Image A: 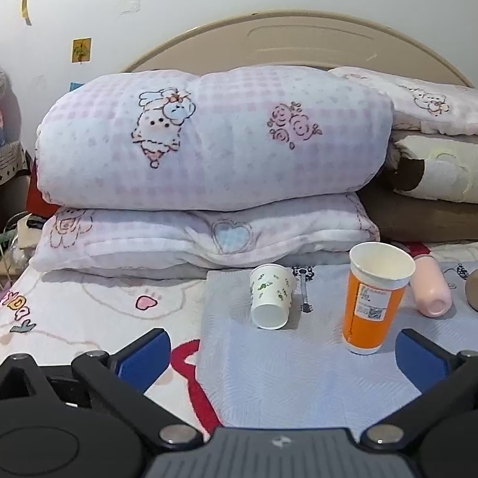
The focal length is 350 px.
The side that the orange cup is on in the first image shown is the right.
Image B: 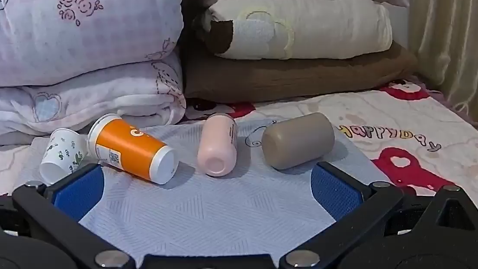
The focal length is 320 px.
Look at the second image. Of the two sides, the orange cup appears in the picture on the left.
